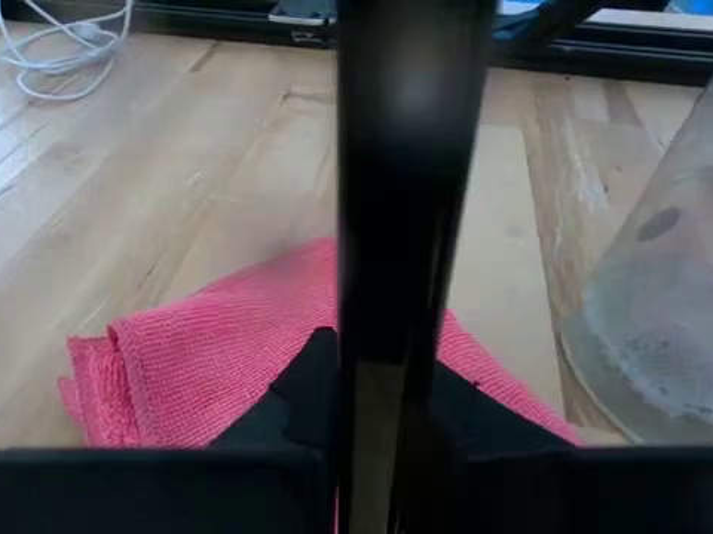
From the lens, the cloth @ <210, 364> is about 178 millimetres away.
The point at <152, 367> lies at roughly 169 millimetres from the camera.
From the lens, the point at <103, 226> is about 251 millimetres away.
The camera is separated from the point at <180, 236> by 249 millimetres.
